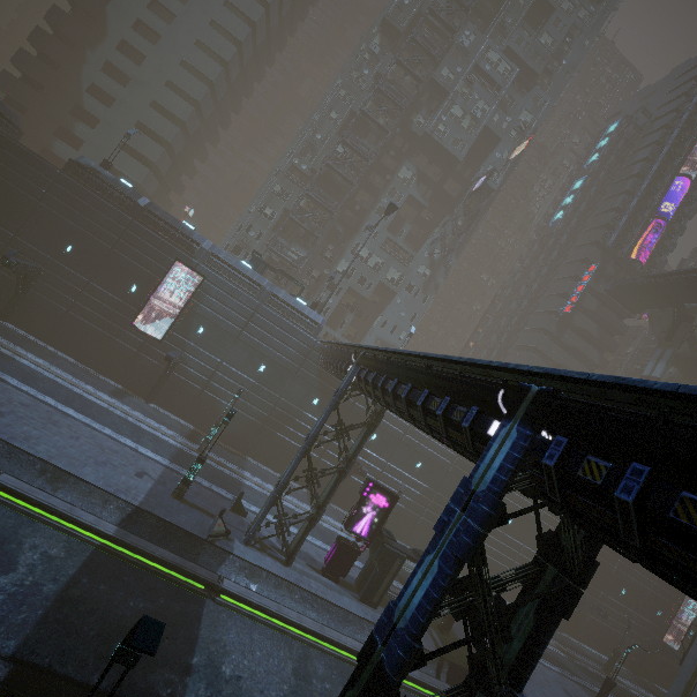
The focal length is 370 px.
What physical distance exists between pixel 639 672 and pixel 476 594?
58380 mm

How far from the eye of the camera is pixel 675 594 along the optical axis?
145 ft

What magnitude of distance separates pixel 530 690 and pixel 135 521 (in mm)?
26253

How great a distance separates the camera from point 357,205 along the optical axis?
48.0 metres

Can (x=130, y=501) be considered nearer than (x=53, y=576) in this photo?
No

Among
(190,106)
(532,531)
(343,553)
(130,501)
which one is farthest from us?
(190,106)

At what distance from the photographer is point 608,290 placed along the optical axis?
51.9 metres

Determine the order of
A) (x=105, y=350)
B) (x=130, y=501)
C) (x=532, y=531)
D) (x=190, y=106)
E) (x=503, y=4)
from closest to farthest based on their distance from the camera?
(x=130, y=501) → (x=105, y=350) → (x=532, y=531) → (x=190, y=106) → (x=503, y=4)

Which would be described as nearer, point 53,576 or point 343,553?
point 53,576

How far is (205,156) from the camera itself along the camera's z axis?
5383 cm

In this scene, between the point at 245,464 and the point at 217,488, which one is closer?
the point at 217,488

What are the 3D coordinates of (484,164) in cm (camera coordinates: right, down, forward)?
(1802, -2443, 4962)

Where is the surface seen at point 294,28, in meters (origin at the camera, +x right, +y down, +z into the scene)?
(-8.08, -47.95, 55.45)

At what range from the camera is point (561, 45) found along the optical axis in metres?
53.9

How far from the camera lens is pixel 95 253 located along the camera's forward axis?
2917cm

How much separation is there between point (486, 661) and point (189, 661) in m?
10.6

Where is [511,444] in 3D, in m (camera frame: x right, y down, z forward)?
(3.20, 1.90, 7.30)

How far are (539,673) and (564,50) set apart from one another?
73966 mm

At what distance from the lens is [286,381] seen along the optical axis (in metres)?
33.0

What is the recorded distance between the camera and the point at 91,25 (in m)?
40.4

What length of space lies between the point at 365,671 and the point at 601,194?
70959 mm

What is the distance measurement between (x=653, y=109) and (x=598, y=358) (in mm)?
42410

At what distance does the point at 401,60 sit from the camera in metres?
45.8
